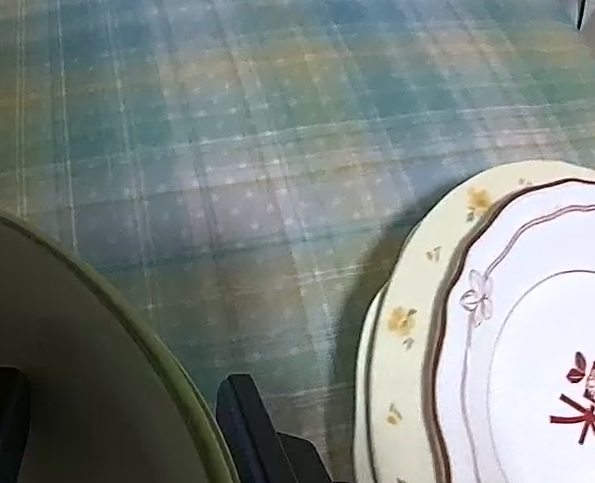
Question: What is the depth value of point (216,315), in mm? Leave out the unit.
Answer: 239

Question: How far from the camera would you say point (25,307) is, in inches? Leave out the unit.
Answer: 3.5

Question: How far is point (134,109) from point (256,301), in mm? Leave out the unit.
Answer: 121

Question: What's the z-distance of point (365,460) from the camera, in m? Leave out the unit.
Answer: 0.185

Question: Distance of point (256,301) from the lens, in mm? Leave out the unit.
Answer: 245

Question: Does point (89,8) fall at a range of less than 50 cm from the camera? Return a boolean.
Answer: True

